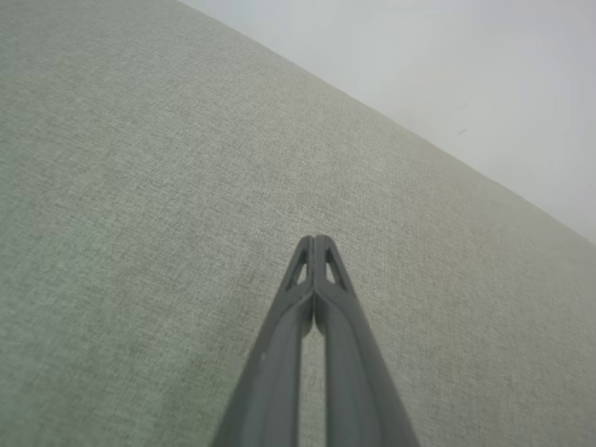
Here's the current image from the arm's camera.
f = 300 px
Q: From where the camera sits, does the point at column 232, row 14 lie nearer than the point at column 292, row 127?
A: No
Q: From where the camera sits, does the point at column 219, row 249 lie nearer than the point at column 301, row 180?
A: Yes
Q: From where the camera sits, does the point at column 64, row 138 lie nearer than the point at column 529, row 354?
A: Yes
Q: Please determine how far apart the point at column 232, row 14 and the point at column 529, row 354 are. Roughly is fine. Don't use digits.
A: Six hundred twenty-nine millimetres
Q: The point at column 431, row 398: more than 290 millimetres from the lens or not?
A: No
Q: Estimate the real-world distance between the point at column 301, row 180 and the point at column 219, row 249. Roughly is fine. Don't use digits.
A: Eighty-five millimetres
